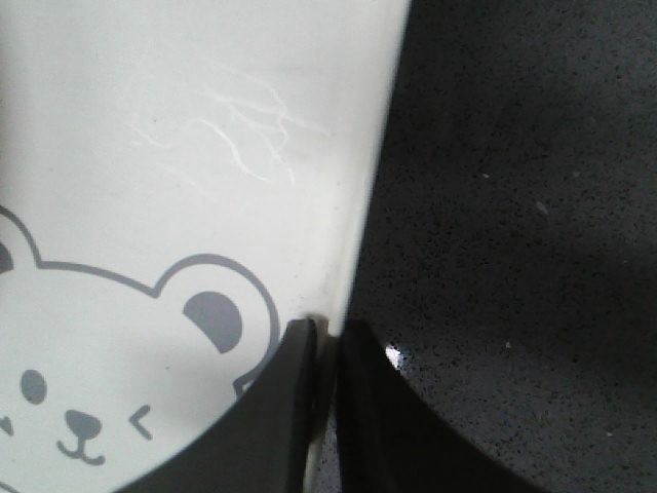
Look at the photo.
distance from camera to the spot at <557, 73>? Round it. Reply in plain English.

The spot at <557, 73> has a depth from the camera of 0.25 m.

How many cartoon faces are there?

Just one

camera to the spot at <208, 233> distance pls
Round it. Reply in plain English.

From the viewpoint of this photo, the spot at <208, 233> is 0.13 m away.

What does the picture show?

A close view of a white item with a grey cartoon bear drawn on it, lying on a dark speckled surface with dark gripper fingers at the bottom.

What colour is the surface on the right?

It is black with small light speckles.

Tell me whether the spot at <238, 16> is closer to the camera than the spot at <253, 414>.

no

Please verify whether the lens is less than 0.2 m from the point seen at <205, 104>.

yes

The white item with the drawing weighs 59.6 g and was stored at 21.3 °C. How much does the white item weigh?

59.6 g

